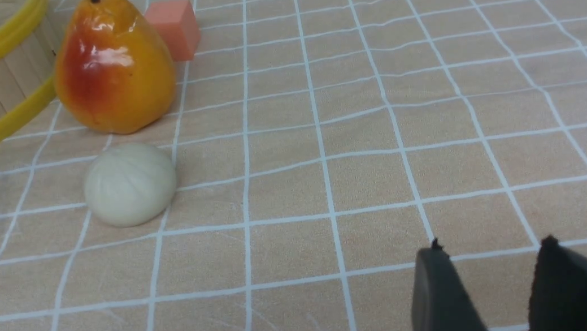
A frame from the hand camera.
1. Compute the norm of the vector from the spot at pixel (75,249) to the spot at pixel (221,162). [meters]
Approx. 0.099 meters
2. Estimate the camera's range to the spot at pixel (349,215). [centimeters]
Approx. 28.4 centimeters
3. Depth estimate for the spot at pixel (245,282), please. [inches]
Approx. 10.3 inches
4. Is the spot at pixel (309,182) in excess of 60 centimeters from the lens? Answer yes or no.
No
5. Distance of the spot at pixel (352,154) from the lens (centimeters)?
Approx. 31.7 centimeters
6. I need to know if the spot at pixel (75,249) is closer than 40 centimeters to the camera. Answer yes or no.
Yes
